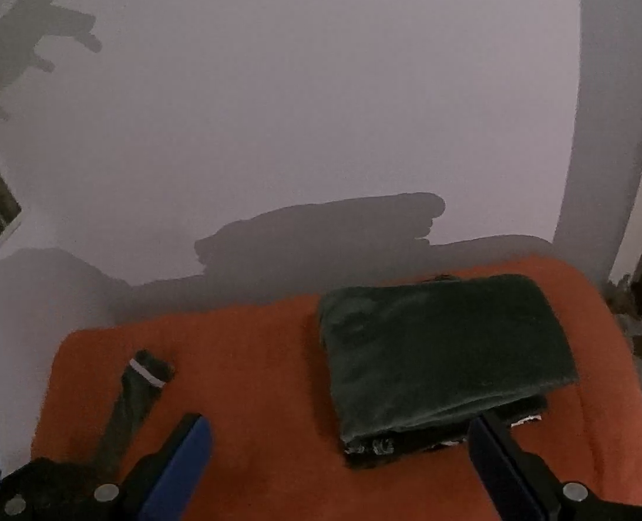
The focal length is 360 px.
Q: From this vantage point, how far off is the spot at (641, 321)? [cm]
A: 71.4 cm
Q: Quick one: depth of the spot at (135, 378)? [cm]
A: 69.6 cm
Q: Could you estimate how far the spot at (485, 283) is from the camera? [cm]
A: 55.1 cm
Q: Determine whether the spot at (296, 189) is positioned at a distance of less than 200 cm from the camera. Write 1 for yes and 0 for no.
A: 1
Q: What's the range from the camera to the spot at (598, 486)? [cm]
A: 36.5 cm
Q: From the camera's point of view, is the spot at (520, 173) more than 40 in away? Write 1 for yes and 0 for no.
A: 0
